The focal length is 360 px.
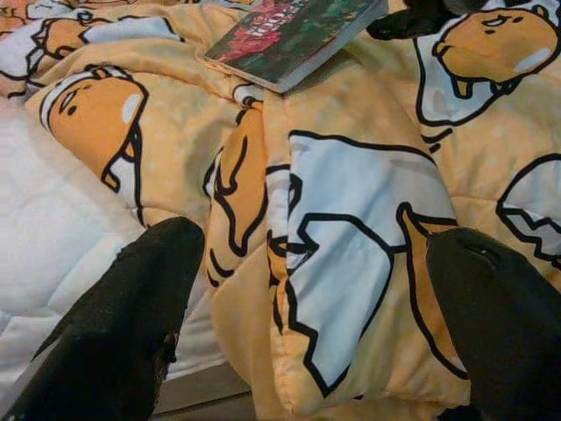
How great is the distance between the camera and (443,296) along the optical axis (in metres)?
0.093

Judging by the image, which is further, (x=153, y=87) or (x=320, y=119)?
(x=153, y=87)

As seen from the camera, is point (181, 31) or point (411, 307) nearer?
point (411, 307)

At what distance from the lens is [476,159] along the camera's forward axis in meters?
0.312

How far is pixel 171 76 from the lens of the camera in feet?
1.355

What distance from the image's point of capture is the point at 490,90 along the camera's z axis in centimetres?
33.7

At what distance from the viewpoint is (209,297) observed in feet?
0.973

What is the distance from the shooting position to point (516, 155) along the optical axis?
308 millimetres

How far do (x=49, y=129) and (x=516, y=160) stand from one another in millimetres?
455

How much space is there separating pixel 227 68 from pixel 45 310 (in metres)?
0.308

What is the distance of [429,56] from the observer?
373mm

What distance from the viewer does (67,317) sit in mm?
62

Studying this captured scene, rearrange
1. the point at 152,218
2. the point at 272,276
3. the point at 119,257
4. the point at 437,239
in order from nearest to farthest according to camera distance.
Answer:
the point at 119,257 → the point at 437,239 → the point at 272,276 → the point at 152,218

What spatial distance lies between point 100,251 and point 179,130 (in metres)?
0.134

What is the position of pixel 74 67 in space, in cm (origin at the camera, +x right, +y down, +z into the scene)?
(-23.9, -16.6, 41.1)

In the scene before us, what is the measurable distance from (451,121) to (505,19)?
0.570ft

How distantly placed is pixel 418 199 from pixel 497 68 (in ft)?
0.584

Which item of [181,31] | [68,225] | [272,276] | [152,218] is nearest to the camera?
[272,276]

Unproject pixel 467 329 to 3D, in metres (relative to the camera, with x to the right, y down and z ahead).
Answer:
(0.043, 0.027, 0.082)

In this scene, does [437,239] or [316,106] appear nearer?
[437,239]

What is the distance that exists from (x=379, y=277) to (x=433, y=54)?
10.08 inches

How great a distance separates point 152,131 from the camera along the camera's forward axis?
0.326 metres

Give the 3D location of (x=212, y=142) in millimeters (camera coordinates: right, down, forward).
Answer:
(-64, -63, 329)
